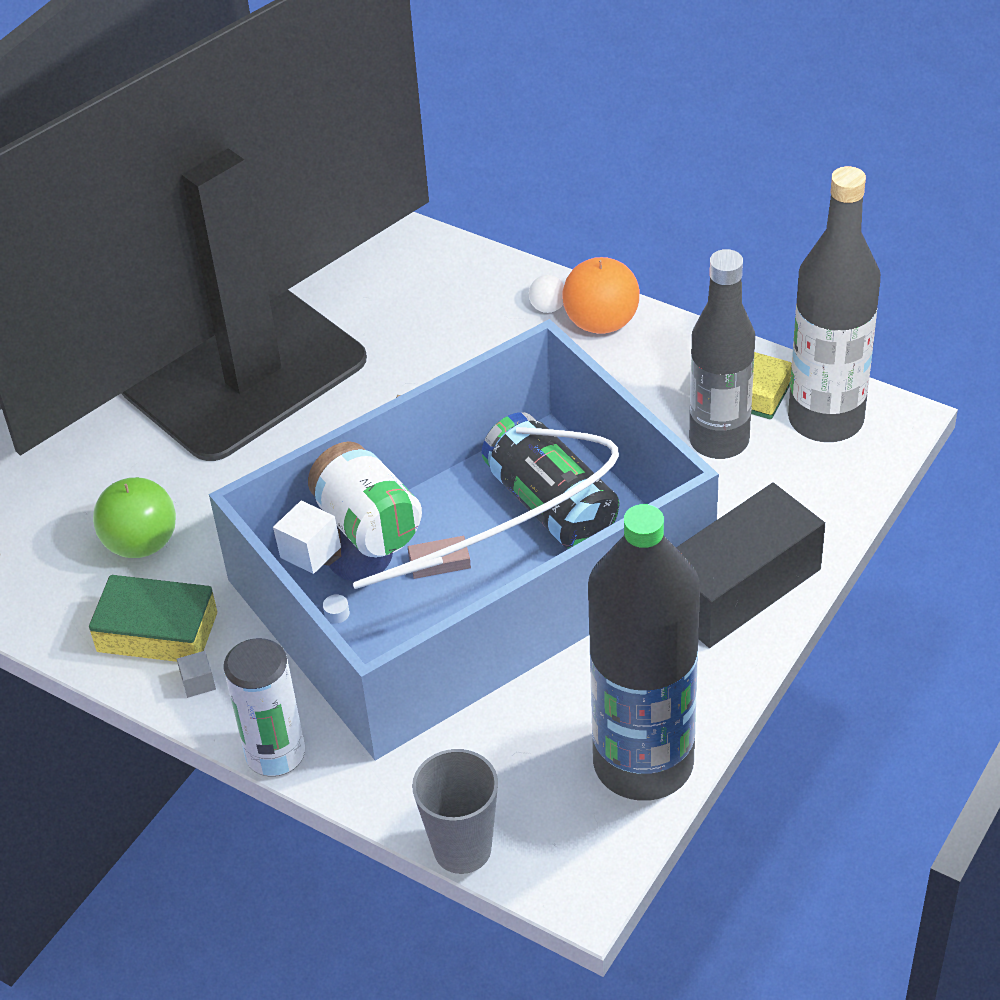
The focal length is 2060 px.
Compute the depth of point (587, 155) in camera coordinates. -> 12 ft
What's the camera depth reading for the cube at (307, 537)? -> 6 ft
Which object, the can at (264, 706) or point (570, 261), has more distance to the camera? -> Point (570, 261)
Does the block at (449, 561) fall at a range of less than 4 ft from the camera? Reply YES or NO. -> NO
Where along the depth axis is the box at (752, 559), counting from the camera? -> 6 ft
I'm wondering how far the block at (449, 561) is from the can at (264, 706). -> 1 ft
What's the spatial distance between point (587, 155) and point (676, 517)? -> 6 ft
